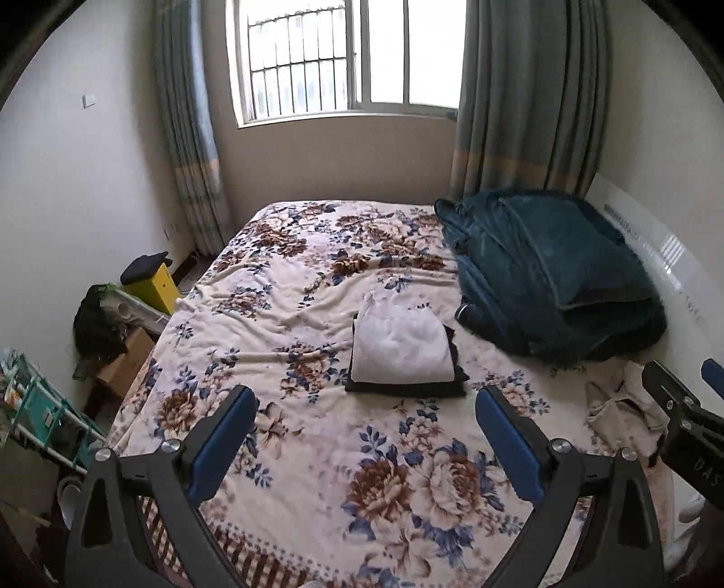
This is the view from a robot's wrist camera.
How distant is the bed seen at [281, 452] from the point at [412, 91]?
a) 2561mm
b) 3847mm
c) 5778mm
d) 1705mm
d
Figure out the depth difference between the folded white garment seen at [401, 346] and the closer bed seen at [281, 452]
a) 63mm
b) 125mm
b
Estimate, in the real 3D scene, the distance from the folded white garment seen at [401, 346] to the heaped teal blanket seen at [543, 272].
a) 251mm
b) 486mm
c) 130mm
d) 67mm
b
From the camera, how far is the heaped teal blanket seen at [543, 272]?
a) 694mm
b) 483mm
c) 1430mm
d) 996mm
a
What's the depth of the point at [249, 99] in this frame?
a) 1284mm
b) 438mm
c) 750mm
d) 256mm
a
Are the camera and the point at [483, 465] less than 300mm apart?
a) No
b) Yes
a
